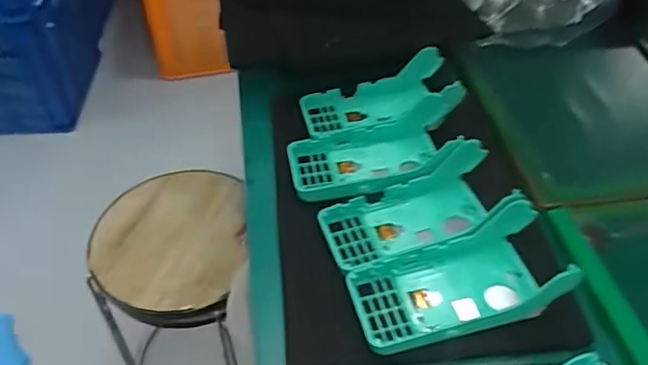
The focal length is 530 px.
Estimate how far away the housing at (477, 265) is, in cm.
43.1
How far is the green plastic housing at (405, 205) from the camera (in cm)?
48.4
